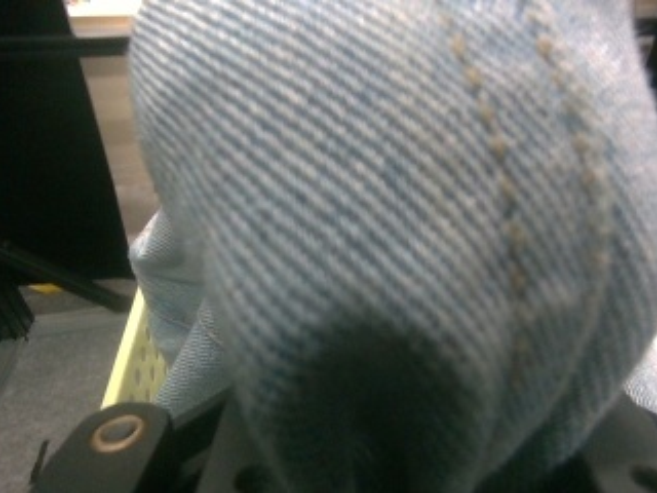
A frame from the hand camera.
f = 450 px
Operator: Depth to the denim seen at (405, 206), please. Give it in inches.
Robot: roughly 2.0 inches
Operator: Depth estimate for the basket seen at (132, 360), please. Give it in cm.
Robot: roughly 22.1 centimeters
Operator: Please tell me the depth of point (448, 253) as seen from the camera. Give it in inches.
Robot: roughly 2.0 inches
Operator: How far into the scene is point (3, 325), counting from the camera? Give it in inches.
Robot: roughly 49.8 inches
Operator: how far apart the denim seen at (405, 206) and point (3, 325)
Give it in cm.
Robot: roughly 153.1 centimeters
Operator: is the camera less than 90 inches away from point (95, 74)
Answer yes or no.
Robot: yes
